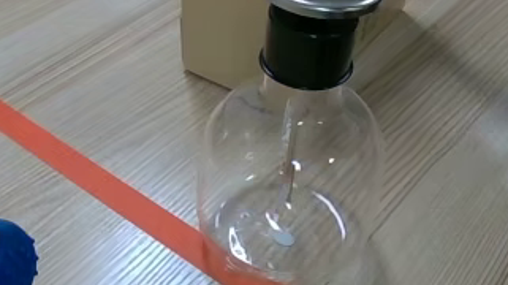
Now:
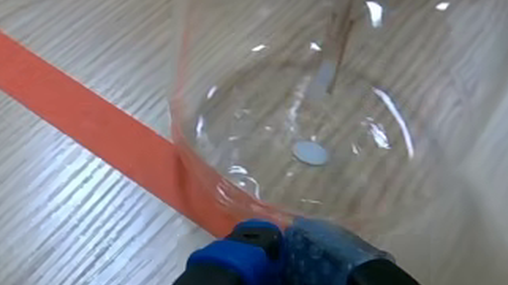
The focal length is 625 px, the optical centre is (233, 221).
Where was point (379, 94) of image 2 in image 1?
[326, 203]
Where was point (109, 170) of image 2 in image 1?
[163, 248]
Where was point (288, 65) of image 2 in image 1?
[272, 186]
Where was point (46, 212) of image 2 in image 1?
[126, 271]
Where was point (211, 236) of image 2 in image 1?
out of view
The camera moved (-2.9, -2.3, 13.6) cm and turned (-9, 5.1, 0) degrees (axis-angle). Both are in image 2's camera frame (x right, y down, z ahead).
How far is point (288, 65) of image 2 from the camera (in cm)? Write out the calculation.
Same point in image 1: (272, 186)
Lens distortion: small
With the camera's turn undone = (272, 186) rotated by (9, -5.1, 0) degrees = (216, 86)
Parallax in x = 216 - 288 = -72 px
Pixels from centre = 216 - 233 = -17 px
Depth = (focal length × move right - pixels from centre × move ahead) / parallax = (625 × (-2.9) - (-17) × 13.6) / (-72) = (-1812.5 - (-231.2)) / (-72) = -1581.3 / (-72) = 22.0 cm
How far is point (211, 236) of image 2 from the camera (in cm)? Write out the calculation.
Same point in image 1: out of view, so can't triangulate
Estimated depth ≈ 19.0 cm
